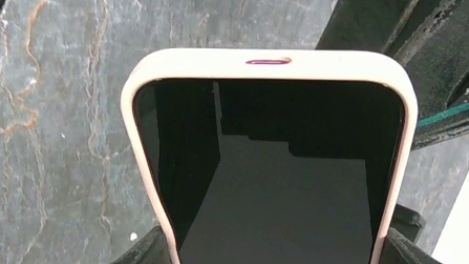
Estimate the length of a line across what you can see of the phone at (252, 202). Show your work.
Actual size ≈ 7.5 cm
Edge pixels: (151, 201), (394, 204)
Apparent size = √((394 - 151)² + (204 - 201)²) = 243 px
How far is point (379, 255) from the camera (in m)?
0.140
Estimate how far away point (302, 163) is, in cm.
11.5
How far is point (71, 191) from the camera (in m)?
0.331
